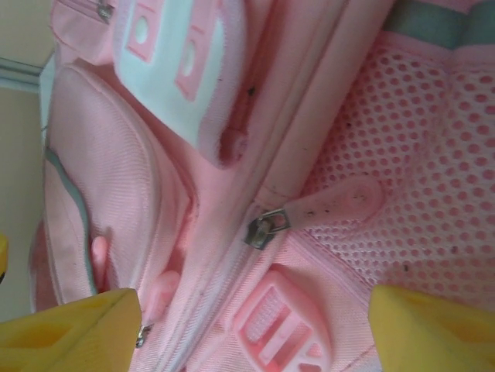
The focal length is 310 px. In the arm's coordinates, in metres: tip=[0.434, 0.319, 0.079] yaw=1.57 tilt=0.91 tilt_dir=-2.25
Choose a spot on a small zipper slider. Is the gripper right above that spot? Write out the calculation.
Small zipper slider: at (354, 198)
Spot straight below the gripper: (301, 286)
Error right in the image ≈ 0.023 m
Error up in the image ≈ 0.031 m
Image right, in the arm's axes = (cos(yaw), sin(yaw)) = (cos(1.57), sin(1.57)) = (0.001, 1.000)
Image up, in the arm's axes = (-sin(yaw), cos(yaw)) = (-1.000, 0.001)
Move = error right × image right + error up × image up = 0.023 × (0.001, 1.000) + 0.031 × (-1.000, 0.001) = (-0.031, 0.023) m
Goal = tip + move = (0.434, 0.319) + (-0.031, 0.023) = (0.403, 0.342) m
Distance to move = √((-0.031)² + 0.023²) = 0.039 m
Lined up (within 0.02 m)? 0.039 ≥ 0.02, so no
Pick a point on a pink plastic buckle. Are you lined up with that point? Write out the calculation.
Pink plastic buckle: at (279, 325)
Spot straight below the gripper: (301, 286)
Error right in the image ≈ -0.009 m
Error up in the image ≈ -0.015 m
Image right, in the arm's axes = (cos(yaw), sin(yaw)) = (cos(1.57), sin(1.57)) = (0.001, 1.000)
Image up, in the arm's axes = (-sin(yaw), cos(yaw)) = (-1.000, 0.001)
Move = error right × image right + error up × image up = -0.009 × (0.001, 1.000) + (-0.015) × (-1.000, 0.001) = (0.015, -0.009) m
Goal = tip + move = (0.434, 0.319) + (0.015, -0.009) = (0.449, 0.310) m
Distance to move = √(0.015² + (-0.009)²) = 0.017 m
Lined up (within 0.02 m)? 0.017 < 0.02, so yes
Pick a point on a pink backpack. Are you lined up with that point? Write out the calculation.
Pink backpack: at (258, 162)
Spot straight below the gripper: (301, 286)
Error right in the image ≈ -0.004 m
Error up in the image ≈ 0.044 m
Image right, in the arm's axes = (cos(yaw), sin(yaw)) = (cos(1.57), sin(1.57)) = (0.001, 1.000)
Image up, in the arm's axes = (-sin(yaw), cos(yaw)) = (-1.000, 0.001)
Move = error right × image right + error up × image up = -0.004 × (0.001, 1.000) + 0.044 × (-1.000, 0.001) = (-0.044, -0.004) m
Goal = tip + move = (0.434, 0.319) + (-0.044, -0.004) = (0.390, 0.315) m
Distance to move = √((-0.044)² + (-0.004)²) = 0.044 m
Lined up (within 0.02 m)? 0.044 ≥ 0.02, so no
